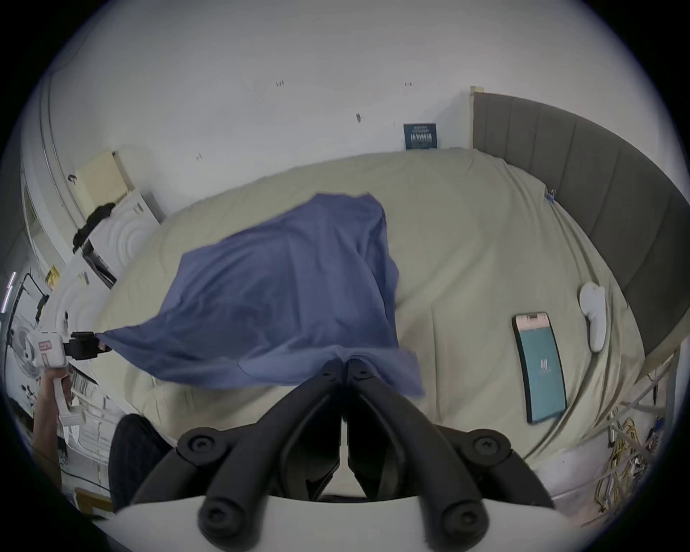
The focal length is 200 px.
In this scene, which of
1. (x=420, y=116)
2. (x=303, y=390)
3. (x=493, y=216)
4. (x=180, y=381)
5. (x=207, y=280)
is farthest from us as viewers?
(x=420, y=116)

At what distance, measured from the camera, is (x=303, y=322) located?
0.310m

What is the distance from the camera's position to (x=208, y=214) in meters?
0.784

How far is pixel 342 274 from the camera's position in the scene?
1.152 ft

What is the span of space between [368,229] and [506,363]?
0.341 m

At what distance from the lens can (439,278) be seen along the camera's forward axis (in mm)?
321

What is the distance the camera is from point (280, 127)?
0.843 metres

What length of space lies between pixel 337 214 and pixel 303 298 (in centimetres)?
20.7

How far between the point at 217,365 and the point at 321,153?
1064mm

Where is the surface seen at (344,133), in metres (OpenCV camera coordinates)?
(-0.006, -0.733, 0.881)

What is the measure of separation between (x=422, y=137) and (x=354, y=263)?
3.134ft

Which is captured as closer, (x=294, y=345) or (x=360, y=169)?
(x=294, y=345)

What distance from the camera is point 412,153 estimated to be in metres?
0.767

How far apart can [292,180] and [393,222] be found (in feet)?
1.858

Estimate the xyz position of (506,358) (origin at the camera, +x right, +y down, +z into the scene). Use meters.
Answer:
(0.227, 0.116, 0.212)

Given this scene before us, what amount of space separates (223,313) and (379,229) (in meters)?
0.361

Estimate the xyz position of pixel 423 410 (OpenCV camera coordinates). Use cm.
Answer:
(9.6, 16.4, 20.3)

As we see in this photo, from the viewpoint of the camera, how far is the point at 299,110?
2.583 ft

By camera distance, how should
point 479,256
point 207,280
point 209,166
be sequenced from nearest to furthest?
point 479,256, point 207,280, point 209,166

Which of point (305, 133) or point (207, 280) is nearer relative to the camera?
point (207, 280)

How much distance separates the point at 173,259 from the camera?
580mm

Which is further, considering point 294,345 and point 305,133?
point 305,133

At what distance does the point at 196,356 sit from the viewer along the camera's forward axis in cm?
29.0
